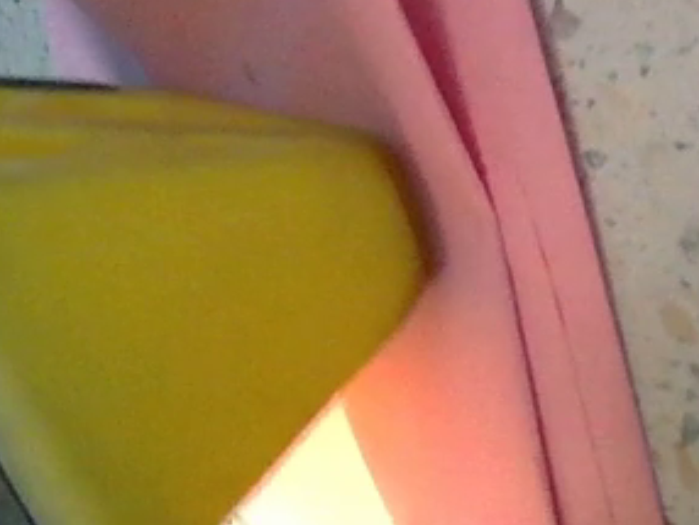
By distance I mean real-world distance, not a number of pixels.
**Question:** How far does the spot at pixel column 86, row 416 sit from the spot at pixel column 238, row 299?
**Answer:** 1.4 centimetres

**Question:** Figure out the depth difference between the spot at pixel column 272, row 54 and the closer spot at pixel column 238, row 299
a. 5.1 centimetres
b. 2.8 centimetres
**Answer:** b. 2.8 centimetres

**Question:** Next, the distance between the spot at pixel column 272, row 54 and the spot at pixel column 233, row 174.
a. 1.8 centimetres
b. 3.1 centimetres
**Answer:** b. 3.1 centimetres

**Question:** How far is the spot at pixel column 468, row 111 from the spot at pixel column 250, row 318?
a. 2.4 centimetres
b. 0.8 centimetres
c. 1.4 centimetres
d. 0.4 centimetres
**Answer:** a. 2.4 centimetres

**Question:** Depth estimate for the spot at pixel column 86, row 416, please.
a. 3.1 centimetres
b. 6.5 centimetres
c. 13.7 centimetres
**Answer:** b. 6.5 centimetres

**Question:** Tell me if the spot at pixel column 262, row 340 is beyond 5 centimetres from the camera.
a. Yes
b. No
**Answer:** a. Yes

